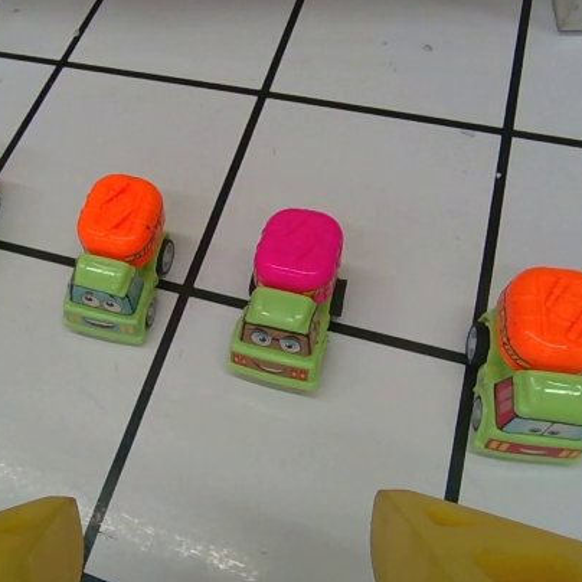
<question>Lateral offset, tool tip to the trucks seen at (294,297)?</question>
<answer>right: 0.022m</answer>
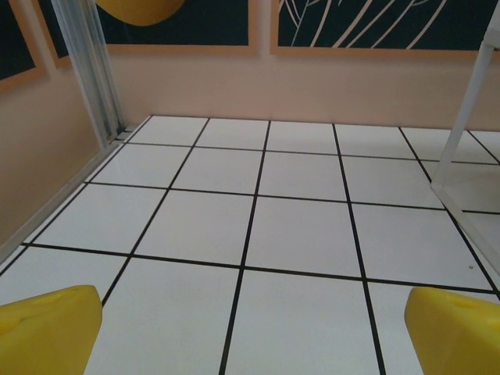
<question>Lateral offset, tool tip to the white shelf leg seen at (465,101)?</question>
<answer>right: 0.204m</answer>
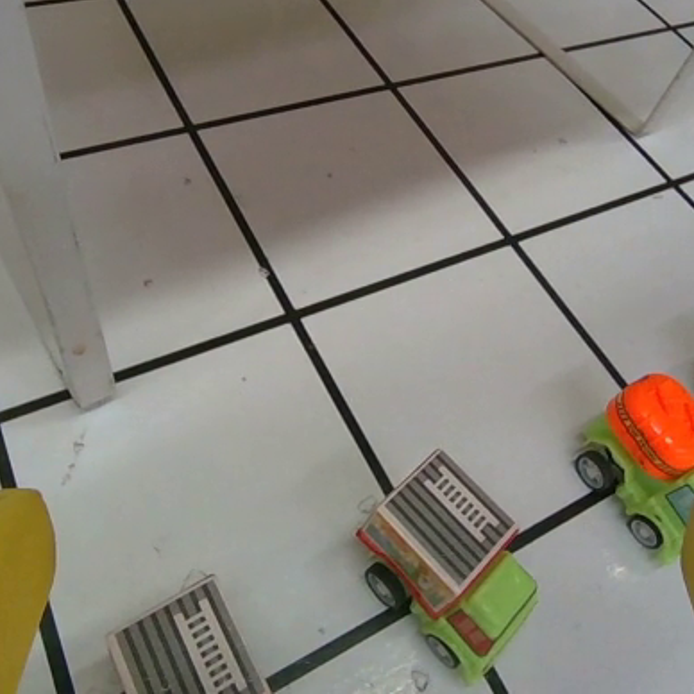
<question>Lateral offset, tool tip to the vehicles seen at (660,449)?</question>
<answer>right: 0.087m</answer>
